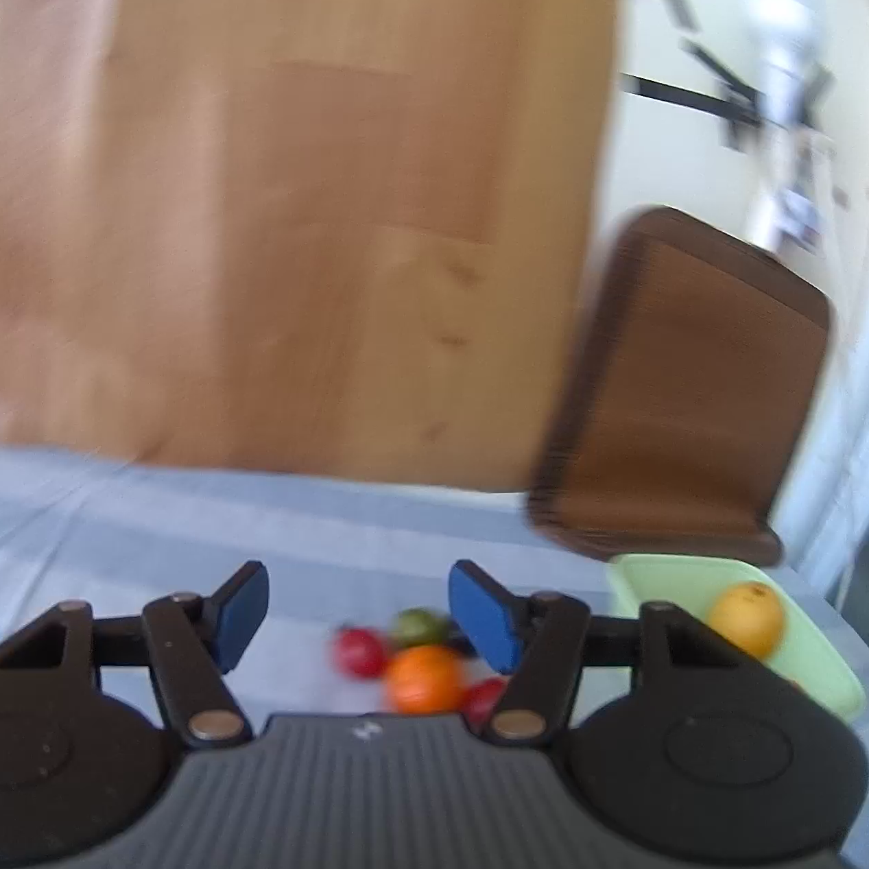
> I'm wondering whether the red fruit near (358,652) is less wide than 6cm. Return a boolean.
True
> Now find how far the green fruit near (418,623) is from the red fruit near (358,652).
Approx. 3.9cm.
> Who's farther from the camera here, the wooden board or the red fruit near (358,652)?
The wooden board.
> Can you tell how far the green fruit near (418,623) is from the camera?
Approx. 25.8cm.
